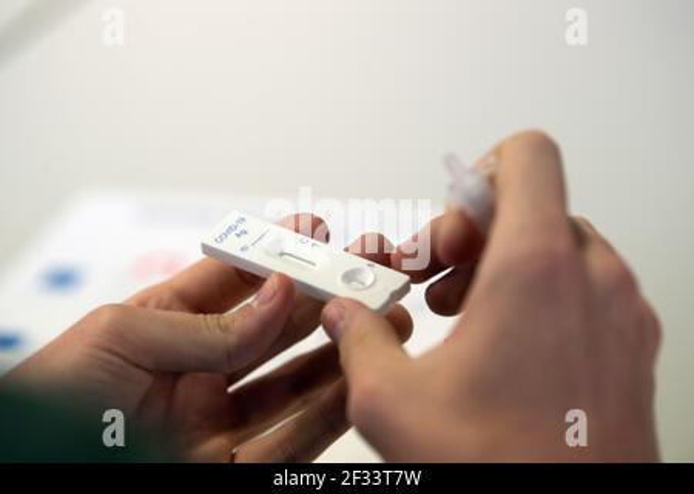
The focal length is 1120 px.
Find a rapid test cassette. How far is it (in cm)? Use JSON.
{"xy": [304, 261], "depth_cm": 36.7}
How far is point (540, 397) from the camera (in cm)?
29.0
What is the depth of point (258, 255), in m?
0.368
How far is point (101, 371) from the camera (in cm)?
36.0
